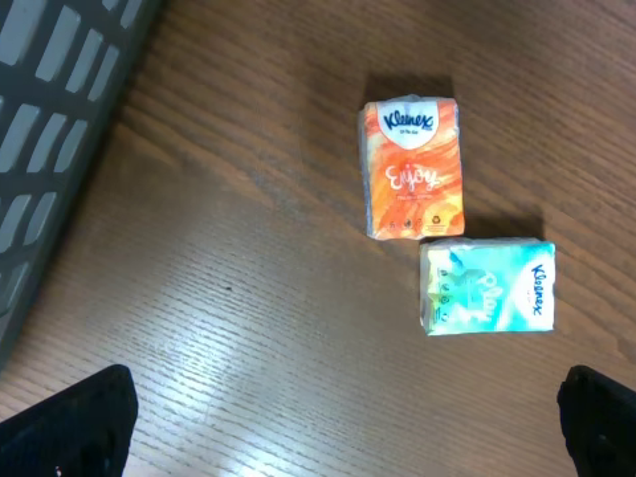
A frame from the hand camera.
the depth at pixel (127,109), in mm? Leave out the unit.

250

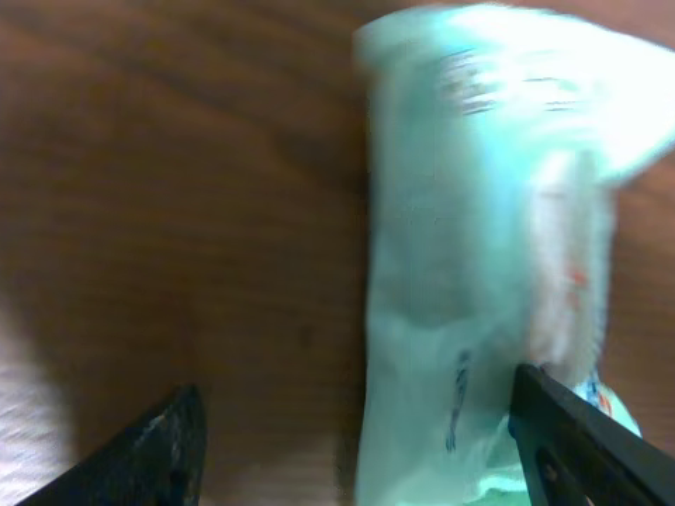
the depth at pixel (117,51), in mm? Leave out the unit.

102

